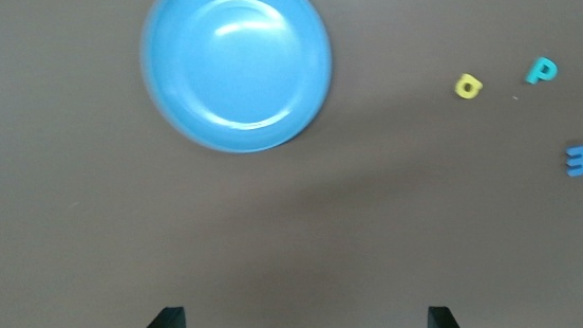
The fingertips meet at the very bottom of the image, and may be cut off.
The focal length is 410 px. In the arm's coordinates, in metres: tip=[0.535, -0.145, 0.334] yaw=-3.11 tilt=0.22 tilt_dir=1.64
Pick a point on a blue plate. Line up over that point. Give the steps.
Blue plate: pixel (239, 58)
Going straight down, the gripper lands at: (321, 128)
Gap right in the picture ~ -0.089 m
Gap up in the picture ~ 0.083 m
Picture right, in the arm's axes = (cos(yaw), sin(yaw)) = (cos(-3.11), sin(-3.11)) = (-1.000, -0.032)
Picture up, in the arm's axes = (-sin(yaw), cos(yaw)) = (0.032, -1.000)
Move = gap right * picture right + gap up * picture up = -0.089 * (-1.000, -0.032) + 0.083 * (0.032, -1.000) = (0.092, -0.080) m
Goal = tip + move = (0.535, -0.145) + (0.092, -0.080) = (0.627, -0.225) m
Distance to move = sqrt(0.092**2 + (-0.080)**2) = 0.122 m
Lined up before moving (within 0.02 m)? 0.122 >= 0.02, so no
